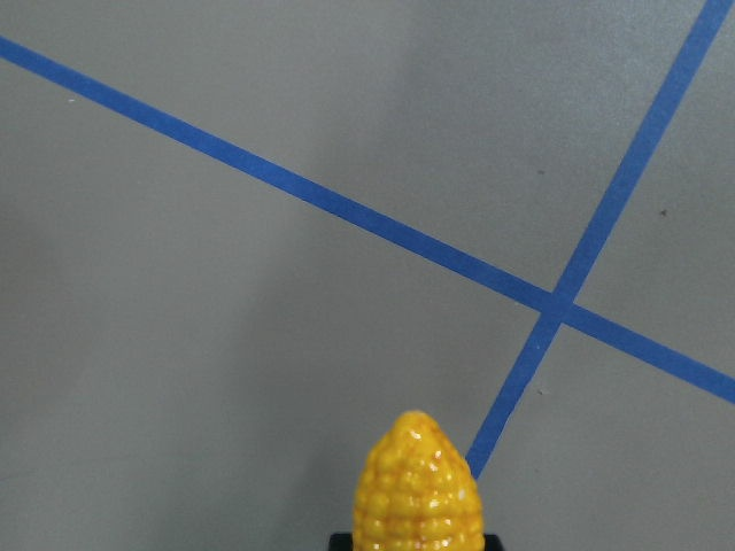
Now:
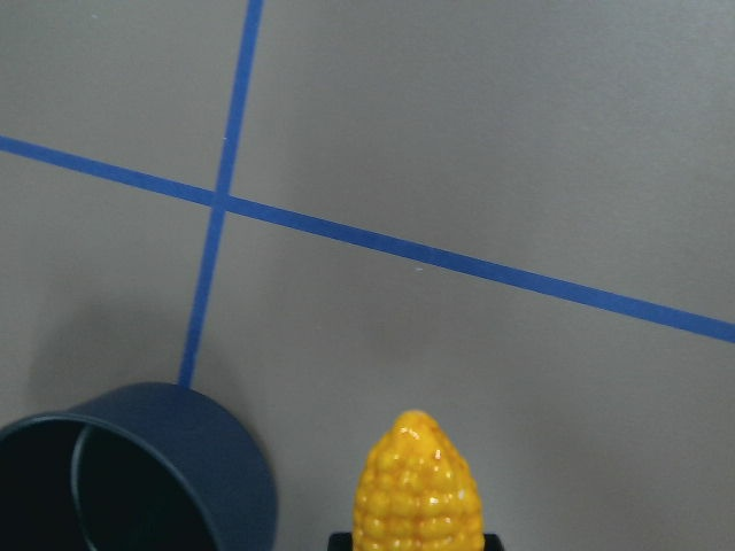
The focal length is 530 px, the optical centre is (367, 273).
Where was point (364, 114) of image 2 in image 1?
out of view
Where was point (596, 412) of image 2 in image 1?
[87, 271]
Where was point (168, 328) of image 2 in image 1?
out of view
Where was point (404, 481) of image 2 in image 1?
moved
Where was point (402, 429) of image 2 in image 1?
moved
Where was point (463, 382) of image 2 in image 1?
out of view
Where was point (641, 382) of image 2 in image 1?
[133, 247]
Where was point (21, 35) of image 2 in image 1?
out of view
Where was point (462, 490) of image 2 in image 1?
moved
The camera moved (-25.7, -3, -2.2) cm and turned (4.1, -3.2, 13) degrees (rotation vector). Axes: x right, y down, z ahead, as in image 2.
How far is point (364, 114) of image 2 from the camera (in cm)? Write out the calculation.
Match in image 1: out of view, so can't triangulate
Depth ≈ 32.0 cm
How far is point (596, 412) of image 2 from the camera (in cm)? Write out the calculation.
Match in image 1: (87, 271)
Lens distortion: small
With the camera's turn undone = (87, 271) rotated by (-4.1, 3.2, -13) degrees = (133, 367)
Disparity in x = 133 - 596 = -463 px
Pixels from centre = 133 - 367 = -234 px
Depth = (focal length · move right - pixels from centre · move ahead) / disparity = (530 · (-25.7) - (-234) · (-2.2)) / (-463) = (-13621 - 514.8) / (-463) = -14135.8 / (-463) = 30.5 cm
